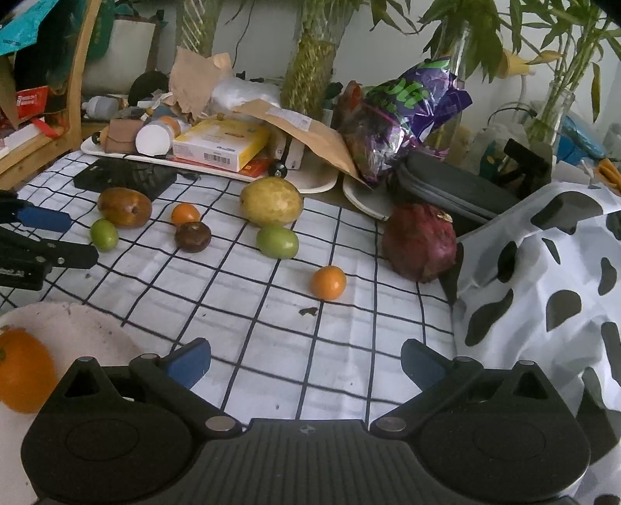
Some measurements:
Q: Does moving the brown fruit near x=126, y=207 a short way to the left in the image take it farther from the dark red fruit near x=419, y=242?
A: yes
Q: Which of the brown fruit near x=126, y=207 or the dark red fruit near x=419, y=242 would come nearer the other if slid leftward in the camera's view?
A: the dark red fruit
Q: If a gripper can open just wide enough to grasp the dark red fruit near x=419, y=242, can it open wide enough to grasp the round orange fruit near x=328, y=282?
A: yes
Q: Would the round orange fruit near x=328, y=282 fit inside a box that only just holds the dark red fruit near x=419, y=242?
A: yes
